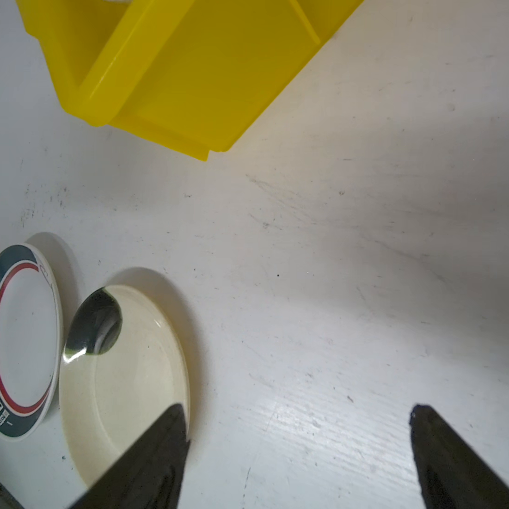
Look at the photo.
The white plate at pixel (17,337) sits 39 cm from the gripper's fingertips.
Depth-wise, along the approach, the yellow plastic bin at pixel (174,65) lies in front of the fingers by 11 cm.
In the plane at right angles to the fingers, the tool must move to align with the yellow plastic bin at pixel (174,65) by 6 cm left and 9 cm up.
